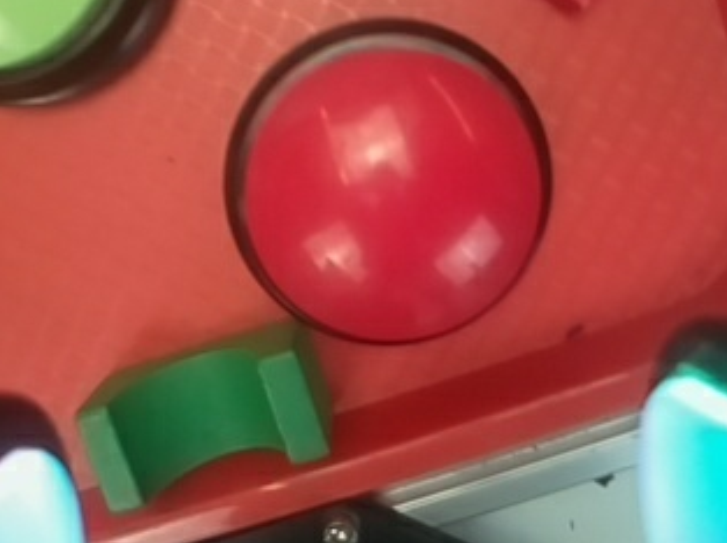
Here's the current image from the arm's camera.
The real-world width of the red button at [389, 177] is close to 0.077m.
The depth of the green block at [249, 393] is 0.207m.
